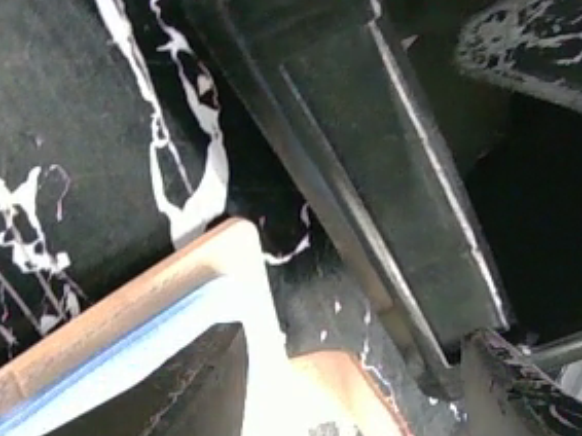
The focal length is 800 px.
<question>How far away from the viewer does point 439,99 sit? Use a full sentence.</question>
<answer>The depth of point 439,99 is 8.3 inches.</answer>
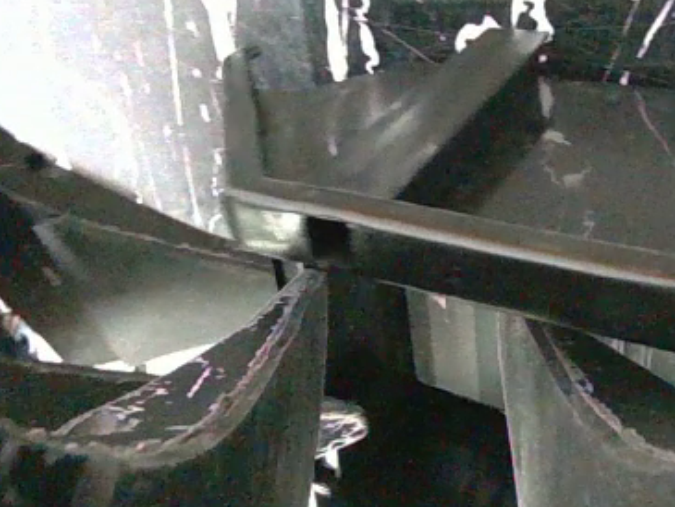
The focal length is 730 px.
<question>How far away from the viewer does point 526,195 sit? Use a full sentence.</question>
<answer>The depth of point 526,195 is 4.5 inches.</answer>
